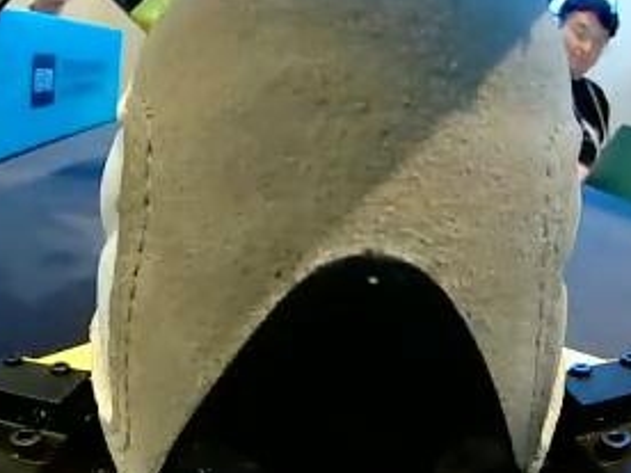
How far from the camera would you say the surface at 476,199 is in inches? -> approx. 2.5 inches
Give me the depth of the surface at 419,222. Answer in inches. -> approx. 2.4 inches
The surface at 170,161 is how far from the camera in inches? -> approx. 2.4 inches
